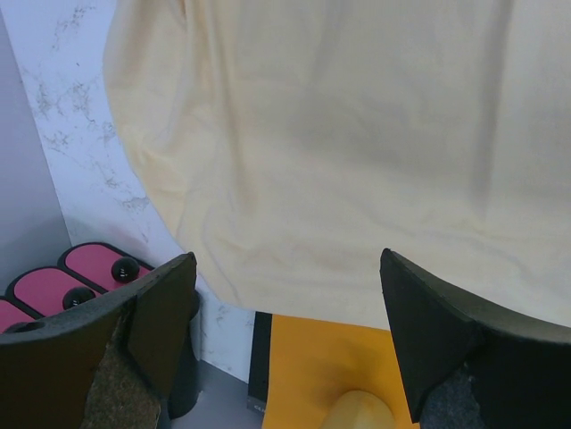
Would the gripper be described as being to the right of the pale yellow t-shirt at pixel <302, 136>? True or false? False
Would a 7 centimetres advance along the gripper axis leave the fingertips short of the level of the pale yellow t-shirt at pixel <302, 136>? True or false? True
